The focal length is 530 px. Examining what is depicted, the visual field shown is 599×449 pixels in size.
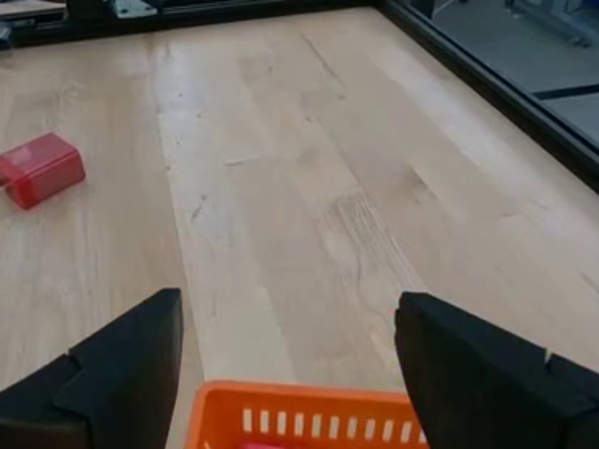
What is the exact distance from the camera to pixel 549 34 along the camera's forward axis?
2834 millimetres

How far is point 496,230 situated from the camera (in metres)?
0.37

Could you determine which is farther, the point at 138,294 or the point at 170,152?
the point at 170,152

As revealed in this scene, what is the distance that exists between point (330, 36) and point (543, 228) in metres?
0.36

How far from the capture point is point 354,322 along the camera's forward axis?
0.30 m

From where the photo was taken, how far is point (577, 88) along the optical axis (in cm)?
239.5

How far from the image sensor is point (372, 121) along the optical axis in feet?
1.55

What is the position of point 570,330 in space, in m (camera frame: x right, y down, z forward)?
(0.148, 0.058, 0.307)

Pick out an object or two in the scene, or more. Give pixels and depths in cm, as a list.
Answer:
- red block [34, 170]: 36.2 cm

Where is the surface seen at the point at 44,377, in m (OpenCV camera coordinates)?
(-0.033, 0.020, 0.064)

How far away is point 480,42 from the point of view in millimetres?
2750

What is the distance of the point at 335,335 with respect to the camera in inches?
11.68

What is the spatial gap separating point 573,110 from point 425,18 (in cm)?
189.9

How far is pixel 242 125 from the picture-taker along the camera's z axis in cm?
46.4

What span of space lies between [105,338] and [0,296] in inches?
10.91

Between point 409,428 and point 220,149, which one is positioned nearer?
point 409,428

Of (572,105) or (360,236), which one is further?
(572,105)

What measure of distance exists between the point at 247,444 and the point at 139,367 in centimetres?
15.1
